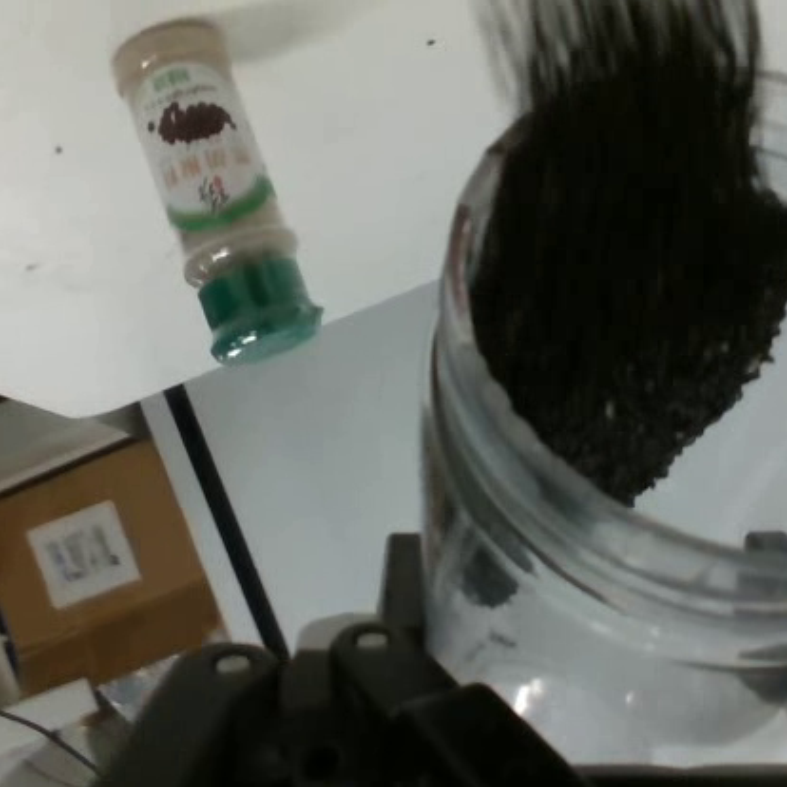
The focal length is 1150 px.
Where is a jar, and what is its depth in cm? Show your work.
Pixel: (172, 67)
Endpoints: (166, 207), (264, 171)
Size in the image = √((264 - 166)² + (207 - 171)²) = 104 px
Real size ≈ 3.3 cm
Depth = focal length × real size / size in the image = 1150 × 3.3 / 104 = 36.5 cm
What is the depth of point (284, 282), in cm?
35.9
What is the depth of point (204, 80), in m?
0.363
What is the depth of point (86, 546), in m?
1.251
